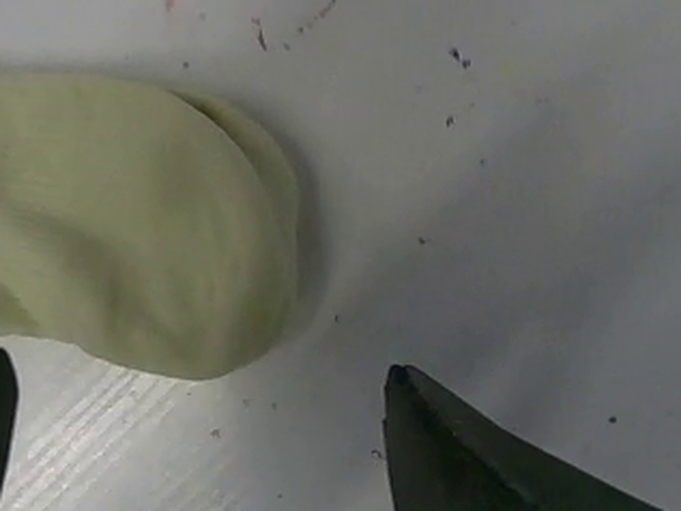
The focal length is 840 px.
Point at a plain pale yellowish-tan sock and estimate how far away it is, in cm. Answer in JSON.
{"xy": [108, 215], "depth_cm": 22.0}
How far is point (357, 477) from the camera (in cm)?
21.9
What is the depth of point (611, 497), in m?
0.089
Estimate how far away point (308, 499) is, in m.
0.222
